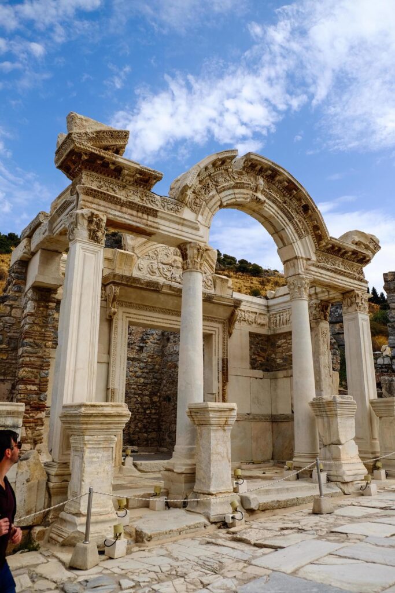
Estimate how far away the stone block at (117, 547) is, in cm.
510.5
